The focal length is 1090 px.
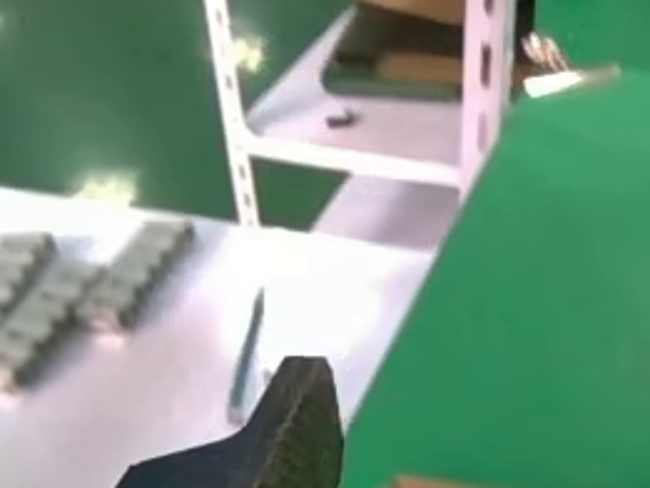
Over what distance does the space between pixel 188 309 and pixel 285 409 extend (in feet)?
2.06

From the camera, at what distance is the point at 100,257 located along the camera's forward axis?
2.683 feet

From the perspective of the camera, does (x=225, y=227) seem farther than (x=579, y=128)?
Yes

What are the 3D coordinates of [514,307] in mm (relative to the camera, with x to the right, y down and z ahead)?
(95, 32, 544)

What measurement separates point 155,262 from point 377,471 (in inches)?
14.33

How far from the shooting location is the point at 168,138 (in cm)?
243.8

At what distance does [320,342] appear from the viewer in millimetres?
728

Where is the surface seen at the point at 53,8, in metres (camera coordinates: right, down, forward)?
(-0.643, -0.581, 3.001)

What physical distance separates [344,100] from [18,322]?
1.05 meters

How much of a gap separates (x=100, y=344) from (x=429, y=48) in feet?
3.85

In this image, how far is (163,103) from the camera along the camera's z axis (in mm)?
2565

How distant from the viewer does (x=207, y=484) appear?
129mm

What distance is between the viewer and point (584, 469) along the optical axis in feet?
1.47

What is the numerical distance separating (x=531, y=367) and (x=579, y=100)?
27.7 cm

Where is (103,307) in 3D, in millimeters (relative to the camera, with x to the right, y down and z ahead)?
(-135, 42, 751)

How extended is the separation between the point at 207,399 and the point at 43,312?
0.13 metres

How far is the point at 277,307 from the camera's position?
2.505 ft

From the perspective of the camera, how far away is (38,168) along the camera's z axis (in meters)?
2.37

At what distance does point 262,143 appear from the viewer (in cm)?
165.4
